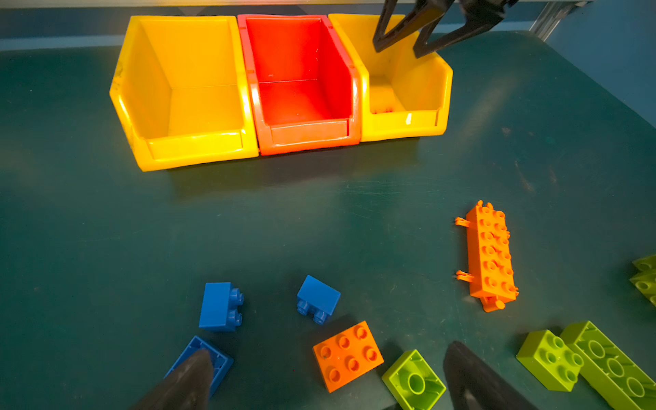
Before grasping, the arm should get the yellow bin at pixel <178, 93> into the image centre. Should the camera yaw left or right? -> left
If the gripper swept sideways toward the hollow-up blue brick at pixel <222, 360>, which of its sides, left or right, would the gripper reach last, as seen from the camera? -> left
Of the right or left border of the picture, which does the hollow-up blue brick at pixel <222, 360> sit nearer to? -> left
